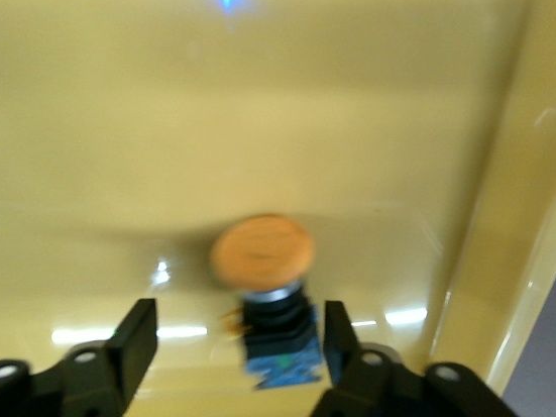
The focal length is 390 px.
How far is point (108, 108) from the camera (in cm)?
14.4
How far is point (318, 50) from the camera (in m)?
0.138
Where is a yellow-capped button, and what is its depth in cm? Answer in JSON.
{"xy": [265, 262], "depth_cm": 15.4}
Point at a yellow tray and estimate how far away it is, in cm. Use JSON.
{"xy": [248, 84], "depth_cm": 14.2}
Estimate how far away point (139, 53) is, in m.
0.135
